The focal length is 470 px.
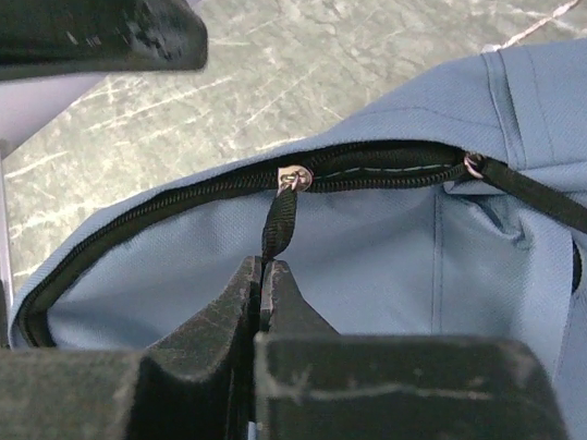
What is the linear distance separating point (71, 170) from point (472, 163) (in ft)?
1.555

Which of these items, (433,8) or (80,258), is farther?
(433,8)

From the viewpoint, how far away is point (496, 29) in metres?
0.357

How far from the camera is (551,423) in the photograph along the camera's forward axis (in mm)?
32

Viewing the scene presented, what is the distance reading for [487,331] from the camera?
185 millimetres

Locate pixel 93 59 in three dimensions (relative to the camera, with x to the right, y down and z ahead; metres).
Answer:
(-0.047, -0.038, 0.110)

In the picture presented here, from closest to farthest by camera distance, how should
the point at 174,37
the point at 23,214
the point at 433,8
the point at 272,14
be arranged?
the point at 174,37 < the point at 433,8 < the point at 272,14 < the point at 23,214

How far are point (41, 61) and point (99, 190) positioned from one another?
0.405 m

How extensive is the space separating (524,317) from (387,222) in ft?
0.197

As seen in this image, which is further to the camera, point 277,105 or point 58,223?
point 58,223

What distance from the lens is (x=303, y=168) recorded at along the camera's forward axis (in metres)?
0.156

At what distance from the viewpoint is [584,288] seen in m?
0.178

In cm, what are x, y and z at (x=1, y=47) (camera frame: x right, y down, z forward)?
(-6.7, -3.9, 10.5)

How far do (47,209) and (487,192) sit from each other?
48.1 cm

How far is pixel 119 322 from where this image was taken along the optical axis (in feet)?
0.591

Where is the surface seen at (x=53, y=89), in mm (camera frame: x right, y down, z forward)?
(-289, -157, 558)

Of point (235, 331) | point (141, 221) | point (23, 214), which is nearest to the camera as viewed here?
point (235, 331)

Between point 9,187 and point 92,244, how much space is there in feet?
1.595

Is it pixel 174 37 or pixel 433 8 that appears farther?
pixel 433 8

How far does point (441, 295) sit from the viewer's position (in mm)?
194

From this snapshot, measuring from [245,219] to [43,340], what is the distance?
0.087 meters

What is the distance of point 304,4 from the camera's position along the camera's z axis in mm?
452

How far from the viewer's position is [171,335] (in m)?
0.087
